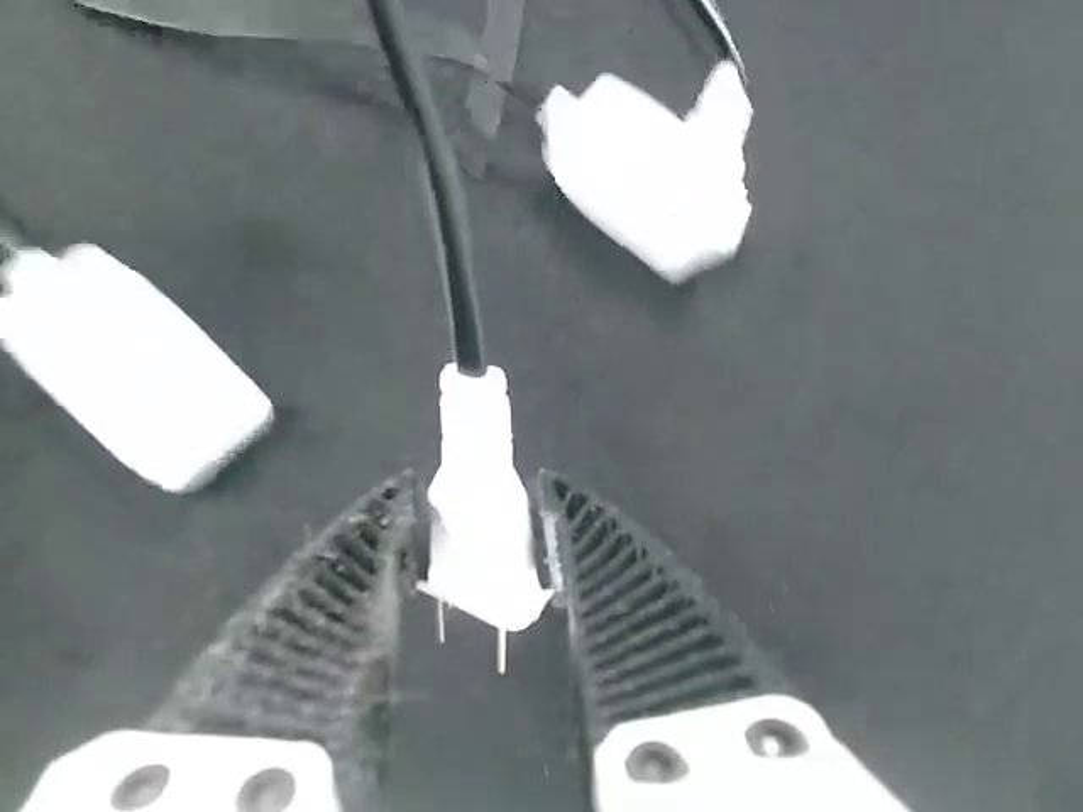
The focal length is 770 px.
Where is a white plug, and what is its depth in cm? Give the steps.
Location: (655, 176)
Opposite edges: (642, 91), (662, 276)
Apparent size = sqrt((662 - 642)^2 + (276 - 91)^2) = 186 px
Actual size: about 5.4 cm
Distance from the camera = focal length * actual size / apparent size = 770 * 5.4 / 186 = 22.4 cm
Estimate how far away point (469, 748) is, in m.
0.191
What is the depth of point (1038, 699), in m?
0.243
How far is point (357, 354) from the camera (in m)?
0.201
